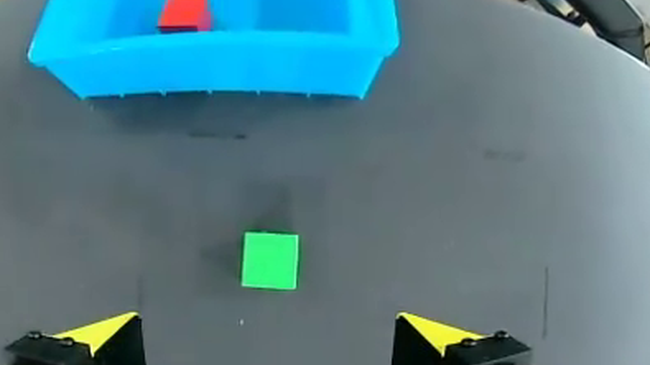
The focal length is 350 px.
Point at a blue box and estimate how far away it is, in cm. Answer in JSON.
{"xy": [216, 71], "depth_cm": 20.1}
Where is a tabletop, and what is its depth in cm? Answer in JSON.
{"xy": [517, 226], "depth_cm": 21.4}
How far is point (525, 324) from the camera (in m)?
0.199
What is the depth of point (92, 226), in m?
0.213
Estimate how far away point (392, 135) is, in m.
0.225
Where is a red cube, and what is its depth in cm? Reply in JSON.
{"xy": [185, 12], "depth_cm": 20.9}
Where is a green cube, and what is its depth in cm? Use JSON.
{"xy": [270, 260], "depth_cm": 18.2}
